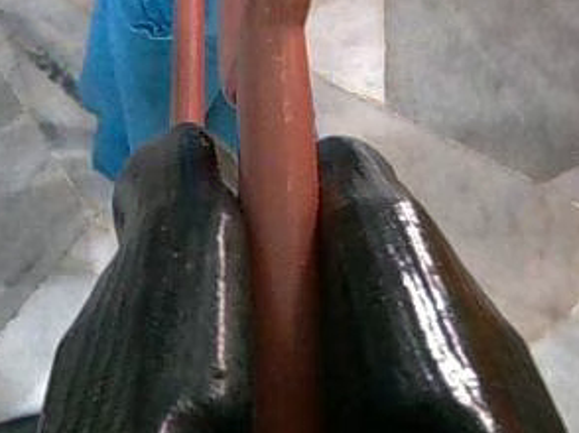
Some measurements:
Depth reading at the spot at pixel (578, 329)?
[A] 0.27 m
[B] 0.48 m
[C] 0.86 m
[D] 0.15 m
C
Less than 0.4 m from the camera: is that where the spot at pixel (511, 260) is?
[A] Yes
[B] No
B
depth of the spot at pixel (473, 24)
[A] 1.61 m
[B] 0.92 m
B
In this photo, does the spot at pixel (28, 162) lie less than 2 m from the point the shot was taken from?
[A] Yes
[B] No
A
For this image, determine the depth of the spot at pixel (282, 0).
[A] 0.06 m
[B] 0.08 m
B
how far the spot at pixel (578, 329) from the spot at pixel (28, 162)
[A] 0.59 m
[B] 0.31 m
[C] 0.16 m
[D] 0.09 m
A
